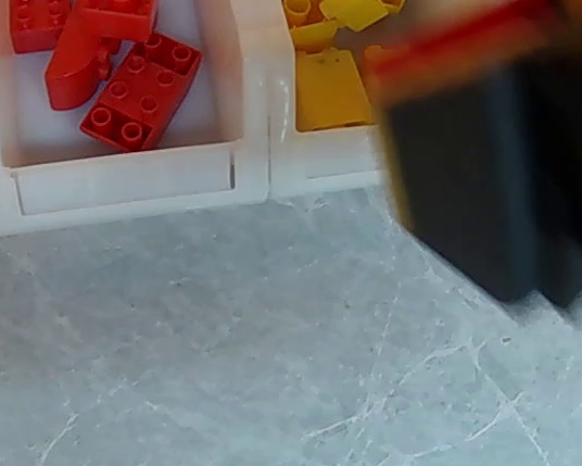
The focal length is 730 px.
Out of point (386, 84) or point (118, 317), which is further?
point (118, 317)

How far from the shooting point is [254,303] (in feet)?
1.079

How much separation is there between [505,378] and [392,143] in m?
0.214

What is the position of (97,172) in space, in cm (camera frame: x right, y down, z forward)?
(-7.8, -2.4, 29.0)

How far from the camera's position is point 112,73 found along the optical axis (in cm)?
34.5

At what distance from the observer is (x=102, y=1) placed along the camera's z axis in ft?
1.032

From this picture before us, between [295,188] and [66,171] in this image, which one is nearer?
[66,171]

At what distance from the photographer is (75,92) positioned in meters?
0.329

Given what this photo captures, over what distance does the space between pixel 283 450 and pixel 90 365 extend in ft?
0.299

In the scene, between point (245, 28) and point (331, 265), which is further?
point (331, 265)

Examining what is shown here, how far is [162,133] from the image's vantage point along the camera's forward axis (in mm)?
337

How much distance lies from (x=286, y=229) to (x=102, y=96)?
4.17 inches

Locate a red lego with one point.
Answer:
[459,38]

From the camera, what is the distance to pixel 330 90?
1.096ft

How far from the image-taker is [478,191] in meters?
0.145

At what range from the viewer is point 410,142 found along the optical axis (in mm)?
155

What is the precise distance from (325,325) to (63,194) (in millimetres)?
129

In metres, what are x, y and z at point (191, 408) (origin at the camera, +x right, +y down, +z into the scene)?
(-0.042, 0.077, 0.307)
